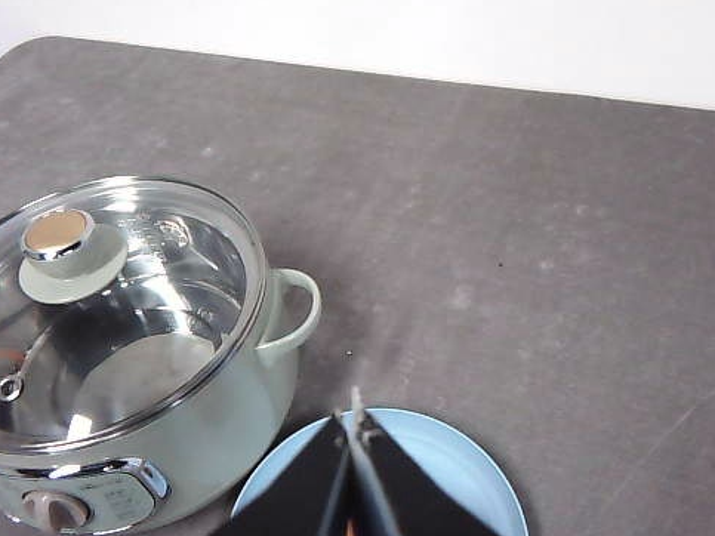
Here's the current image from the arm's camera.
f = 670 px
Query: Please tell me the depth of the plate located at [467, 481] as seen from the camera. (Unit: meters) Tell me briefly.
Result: Somewhere near 0.468 m.
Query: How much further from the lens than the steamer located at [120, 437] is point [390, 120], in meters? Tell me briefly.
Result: Point [390, 120] is 0.417 m farther back.
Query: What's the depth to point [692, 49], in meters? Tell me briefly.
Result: Its depth is about 0.716 m.
